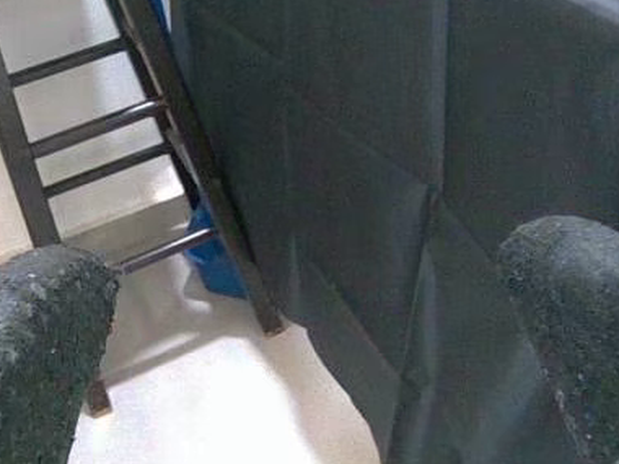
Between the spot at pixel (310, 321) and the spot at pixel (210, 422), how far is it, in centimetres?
About 25.0cm apart.

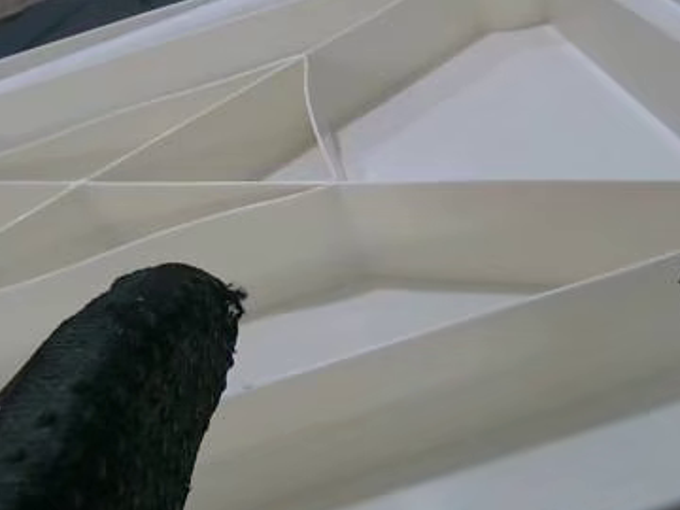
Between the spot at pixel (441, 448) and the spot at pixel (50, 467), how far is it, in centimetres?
About 10.1cm apart.

